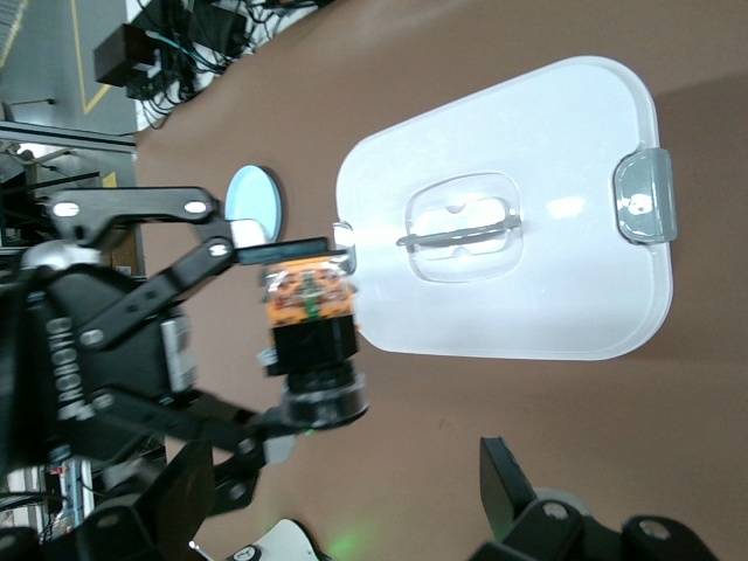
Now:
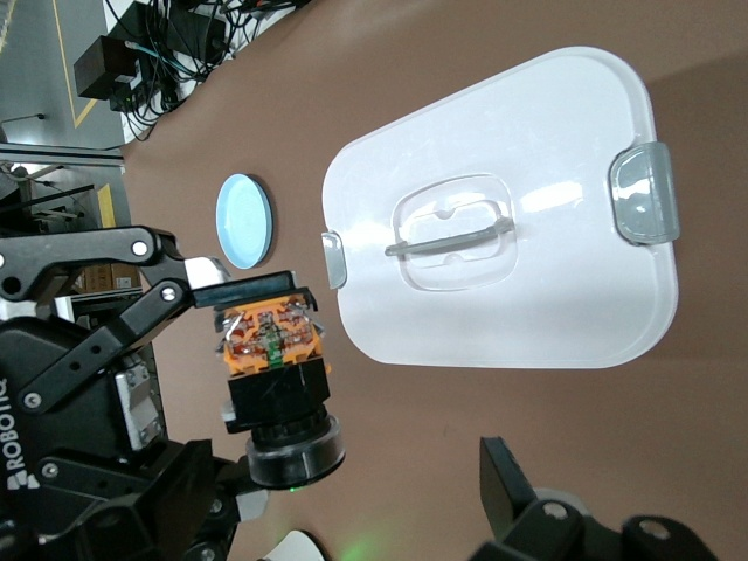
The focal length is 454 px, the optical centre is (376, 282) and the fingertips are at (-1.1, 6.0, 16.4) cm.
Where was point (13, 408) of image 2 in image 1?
[76, 343]
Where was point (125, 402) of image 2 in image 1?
[170, 347]
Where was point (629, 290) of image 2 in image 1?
[627, 286]
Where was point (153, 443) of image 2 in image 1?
[191, 389]
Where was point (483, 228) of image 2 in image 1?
[491, 223]
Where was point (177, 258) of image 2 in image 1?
[224, 220]
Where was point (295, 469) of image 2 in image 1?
[324, 412]
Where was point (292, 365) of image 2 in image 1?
[328, 319]
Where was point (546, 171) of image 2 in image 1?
[554, 171]
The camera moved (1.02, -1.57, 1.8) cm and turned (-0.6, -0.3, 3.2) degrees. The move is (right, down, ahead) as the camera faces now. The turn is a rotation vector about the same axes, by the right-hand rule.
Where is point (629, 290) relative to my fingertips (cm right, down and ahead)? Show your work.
Match in image 1: (627, 286)
Lens distortion: small
With the camera's turn undone = (627, 286) rotated by (0.6, 0.3, -3.2) degrees = (630, 267)
Shift in y = 267 − 290 = -23 px
Pixels from centre = 267 − 282 = -15 px
Depth = (focal length × move down − pixels from centre × move ahead) / shift = (454 × (-1.57) − (-15) × 1.8) / (-23) = (-712.78 − (-27)) / (-23) = -685.78 / (-23) = 29.8 cm
Right of the camera = (x − centre x) × depth / focal length = (629 − 376) × 29.8 / 454 = 16.6 cm
Down from the camera = (y − centre y) × depth / focal length = (290 − 282) × 29.8 / 454 = 0.5 cm
From the fingertips = (right, down, depth) − fingertips = (16.6, 0.5, 29.8) − (-1.1, 6.0, 16.4) = (17.7, -5.5, 13.4) cm
Is that point where the fingertips would close? no
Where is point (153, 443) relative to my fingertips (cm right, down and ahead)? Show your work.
Match in image 1: (191, 389)
Lens distortion: small
With the camera's turn undone = (191, 389) rotated by (0.6, 0.3, -3.2) degrees = (200, 394)
Shift in y = 394 − 443 = -49 px
Pixels from centre = 394 − 282 = 112 px
Depth = (focal length × move down − pixels from centre × move ahead) / shift = (454 × (-1.57) − 112 × 1.8) / (-49) = (-712.78 − 201.6) / (-49) = -914.38 / (-49) = 18.7 cm
Right of the camera = (x − centre x) × depth / focal length = (153 − 376) × 18.7 / 454 = -9.2 cm
Down from the camera = (y − centre y) × depth / focal length = (443 − 282) × 18.7 / 454 = 6.6 cm
From the fingertips = (right, down, depth) − fingertips = (-9.2, 6.6, 18.7) − (-1.1, 6.0, 16.4) = (-8.1, 0.6, 2.3) cm
Is that point where the fingertips would close? no
